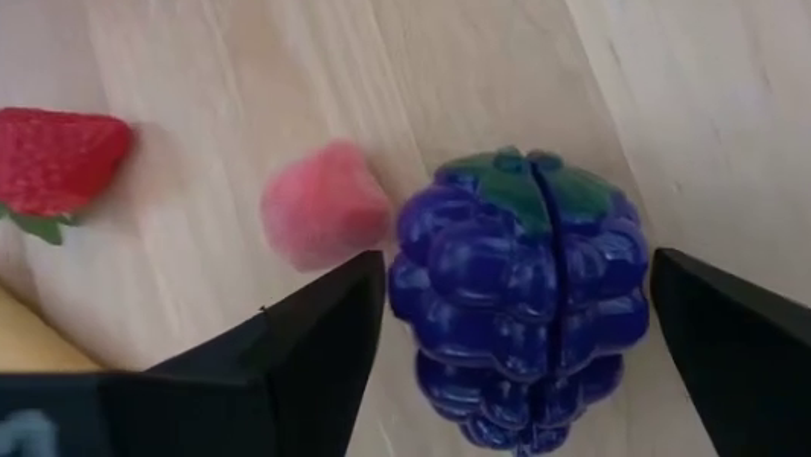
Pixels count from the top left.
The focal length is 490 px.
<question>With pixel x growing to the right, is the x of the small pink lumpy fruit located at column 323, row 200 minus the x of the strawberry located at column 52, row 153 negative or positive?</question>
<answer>Positive</answer>
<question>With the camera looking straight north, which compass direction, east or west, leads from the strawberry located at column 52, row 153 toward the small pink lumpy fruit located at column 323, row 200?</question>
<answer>East</answer>
